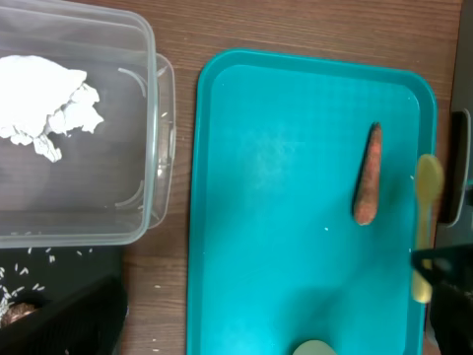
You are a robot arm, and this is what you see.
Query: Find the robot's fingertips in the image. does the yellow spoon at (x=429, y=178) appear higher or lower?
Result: higher
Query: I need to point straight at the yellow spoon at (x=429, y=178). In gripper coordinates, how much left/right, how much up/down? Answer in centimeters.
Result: right by 19.3; down by 11.0
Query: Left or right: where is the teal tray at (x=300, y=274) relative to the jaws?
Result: right
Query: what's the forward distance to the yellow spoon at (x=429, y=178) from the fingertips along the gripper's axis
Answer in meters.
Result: 0.300
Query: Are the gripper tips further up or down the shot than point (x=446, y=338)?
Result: up
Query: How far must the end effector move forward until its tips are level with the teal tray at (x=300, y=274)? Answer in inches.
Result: 9.1
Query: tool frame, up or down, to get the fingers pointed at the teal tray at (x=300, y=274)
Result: down
